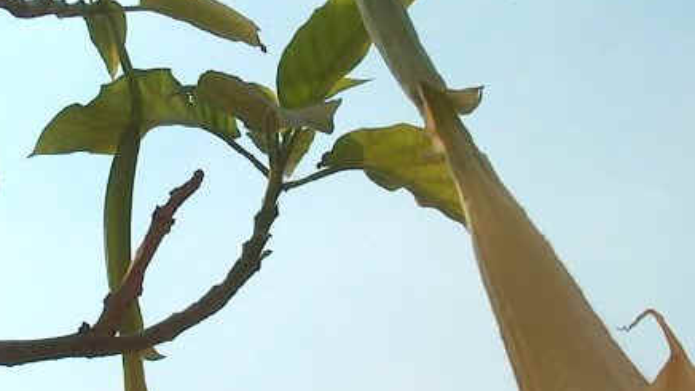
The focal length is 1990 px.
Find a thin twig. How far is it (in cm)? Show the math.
Pixel: (144, 257)
Endpoints: (101, 332), (196, 169)
Apparent size = sqrt((196 - 101)**2 + (332 - 169)**2) = 189 px
True size ~ 8.1 cm
Distance from the camera = focal length * true size / apparent size = 1990 * 8.1 / 189 = 85.3 cm
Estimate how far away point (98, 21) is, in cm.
100.6
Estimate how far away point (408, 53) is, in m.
0.731
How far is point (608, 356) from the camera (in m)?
0.660
